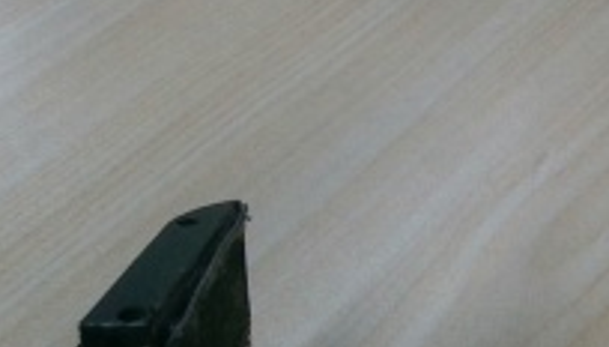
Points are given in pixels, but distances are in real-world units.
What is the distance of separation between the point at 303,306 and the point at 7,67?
10.4 cm

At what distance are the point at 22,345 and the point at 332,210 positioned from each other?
68 mm

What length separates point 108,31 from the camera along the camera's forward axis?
0.598 feet

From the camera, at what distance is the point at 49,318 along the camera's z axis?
0.138 meters

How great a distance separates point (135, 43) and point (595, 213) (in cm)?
12.3

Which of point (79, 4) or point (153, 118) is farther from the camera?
point (79, 4)

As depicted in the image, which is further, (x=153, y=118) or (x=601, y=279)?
(x=153, y=118)

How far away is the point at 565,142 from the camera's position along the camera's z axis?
5.72 inches

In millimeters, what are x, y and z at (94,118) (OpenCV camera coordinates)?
(-50, -13, 166)

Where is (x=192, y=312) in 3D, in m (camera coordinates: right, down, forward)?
(-0.013, 0.016, 0.076)

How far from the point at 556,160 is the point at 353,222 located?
0.049m

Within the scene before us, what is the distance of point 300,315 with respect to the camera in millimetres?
131

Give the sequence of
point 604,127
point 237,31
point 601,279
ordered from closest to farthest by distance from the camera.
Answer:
point 601,279 → point 604,127 → point 237,31

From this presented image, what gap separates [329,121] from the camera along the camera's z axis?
157mm

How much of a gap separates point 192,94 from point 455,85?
2.57 inches

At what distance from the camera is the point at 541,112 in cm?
15.1

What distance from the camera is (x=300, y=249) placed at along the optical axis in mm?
139

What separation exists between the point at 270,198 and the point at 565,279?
66 mm

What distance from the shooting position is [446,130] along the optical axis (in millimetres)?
151

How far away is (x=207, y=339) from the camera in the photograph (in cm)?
8.2

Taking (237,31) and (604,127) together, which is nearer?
(604,127)

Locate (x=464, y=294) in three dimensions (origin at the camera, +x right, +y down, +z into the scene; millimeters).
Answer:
(33, 25, 129)

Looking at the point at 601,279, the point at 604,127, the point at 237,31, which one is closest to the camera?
the point at 601,279
